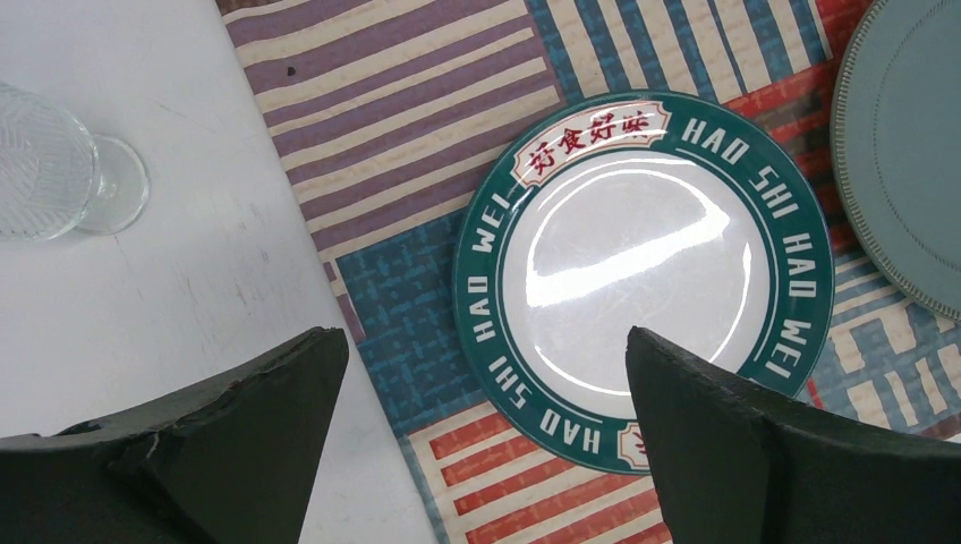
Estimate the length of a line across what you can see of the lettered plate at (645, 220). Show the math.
Actual size ≈ 19.8 cm
Edges: (471, 361), (807, 185)
Size in pixels = √((807 − 471)² + (361 − 185)²) = 379 px
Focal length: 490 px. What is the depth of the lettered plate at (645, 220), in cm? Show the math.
Distance = focal length × actual size ÷ size in pixels = 490 × 19.8 ÷ 379 = 25.6 cm
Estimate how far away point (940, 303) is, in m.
0.263
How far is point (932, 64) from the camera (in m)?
0.268
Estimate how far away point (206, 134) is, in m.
0.270
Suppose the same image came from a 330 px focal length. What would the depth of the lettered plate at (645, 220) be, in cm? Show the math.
Distance = focal length × actual size ÷ size in pixels = 330 × 19.8 ÷ 379 = 17.2 cm
